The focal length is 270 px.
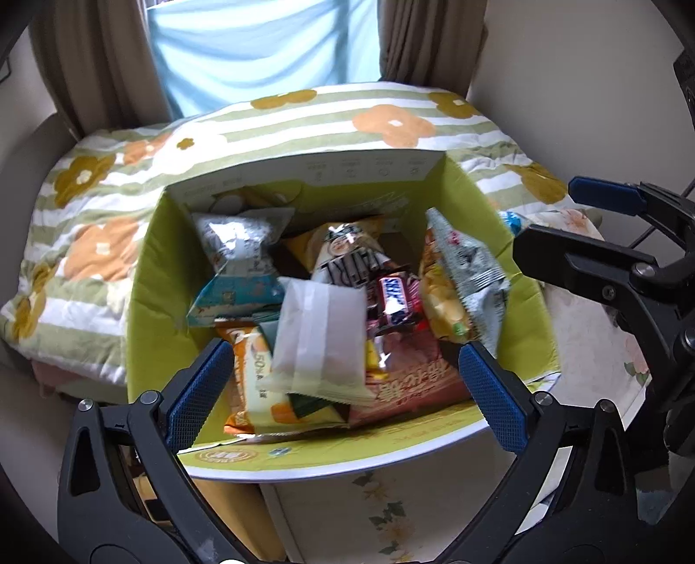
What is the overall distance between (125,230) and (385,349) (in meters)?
0.765

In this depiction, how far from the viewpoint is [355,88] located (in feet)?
3.145

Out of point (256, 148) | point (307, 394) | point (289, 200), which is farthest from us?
point (256, 148)

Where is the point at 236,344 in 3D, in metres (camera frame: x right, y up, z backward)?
(-0.091, -0.063, -0.202)

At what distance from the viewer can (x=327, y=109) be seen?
0.873 meters

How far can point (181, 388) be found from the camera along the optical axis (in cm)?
7.1

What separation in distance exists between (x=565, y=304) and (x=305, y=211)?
0.409m

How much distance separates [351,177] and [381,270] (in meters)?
0.107

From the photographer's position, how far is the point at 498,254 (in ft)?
0.713

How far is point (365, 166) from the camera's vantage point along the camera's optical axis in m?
0.266

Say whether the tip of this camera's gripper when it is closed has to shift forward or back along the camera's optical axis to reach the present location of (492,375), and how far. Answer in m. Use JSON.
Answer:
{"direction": "back", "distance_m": 0.048}

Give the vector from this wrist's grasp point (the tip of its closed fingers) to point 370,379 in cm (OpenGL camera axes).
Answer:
(1.9, -5.2, -6.4)

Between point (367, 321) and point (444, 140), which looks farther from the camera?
point (444, 140)

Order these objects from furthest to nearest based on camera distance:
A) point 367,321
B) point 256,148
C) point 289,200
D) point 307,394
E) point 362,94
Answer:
1. point 362,94
2. point 256,148
3. point 289,200
4. point 367,321
5. point 307,394

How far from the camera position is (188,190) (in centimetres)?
23.4

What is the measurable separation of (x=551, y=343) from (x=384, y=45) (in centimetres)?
137.1

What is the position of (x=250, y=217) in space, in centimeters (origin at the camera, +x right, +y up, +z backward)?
(-9.9, 5.3, -25.9)

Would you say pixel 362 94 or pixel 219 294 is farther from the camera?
pixel 362 94

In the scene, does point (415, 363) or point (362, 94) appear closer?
point (415, 363)

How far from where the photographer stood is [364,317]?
0.211 meters

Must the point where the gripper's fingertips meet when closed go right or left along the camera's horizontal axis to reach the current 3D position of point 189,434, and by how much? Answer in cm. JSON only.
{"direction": "left", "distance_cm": 5.2}

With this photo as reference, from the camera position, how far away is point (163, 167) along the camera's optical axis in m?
0.701

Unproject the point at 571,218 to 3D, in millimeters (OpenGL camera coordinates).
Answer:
(482, 109, -413)

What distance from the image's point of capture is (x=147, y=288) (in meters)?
0.177

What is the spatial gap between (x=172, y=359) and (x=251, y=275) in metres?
0.105

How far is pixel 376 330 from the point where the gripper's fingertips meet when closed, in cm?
8.3

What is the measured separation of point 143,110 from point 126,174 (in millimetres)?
467
